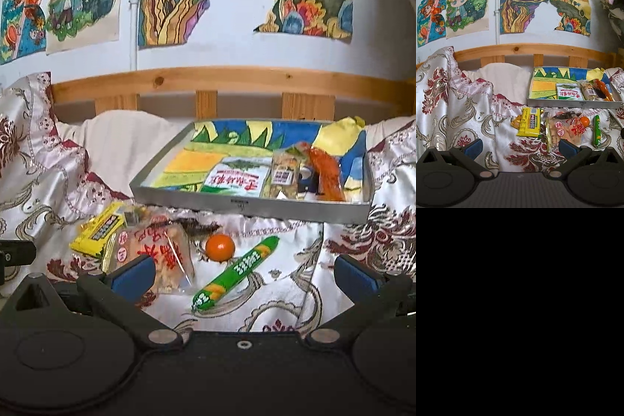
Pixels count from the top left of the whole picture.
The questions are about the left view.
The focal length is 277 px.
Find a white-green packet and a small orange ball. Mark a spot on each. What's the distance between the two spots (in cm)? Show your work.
White-green packet: pixel (238, 179), depth ≈ 42.3 cm
Small orange ball: pixel (220, 247), depth ≈ 30.5 cm
Offset in the image plane ≈ 8.3 cm
Depth offset = 42.3 - 30.5 = 11.8 cm
Straight-line distance = √(offset in the image plane² + depth offset²) = √(8.3² + 11.8²) = 14.4 cm
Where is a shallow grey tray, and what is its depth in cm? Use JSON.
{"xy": [253, 207], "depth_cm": 35.9}
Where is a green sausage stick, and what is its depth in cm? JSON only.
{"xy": [238, 271], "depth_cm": 26.6}
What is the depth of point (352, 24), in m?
0.552
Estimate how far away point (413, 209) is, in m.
0.302
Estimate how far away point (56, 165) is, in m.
0.402
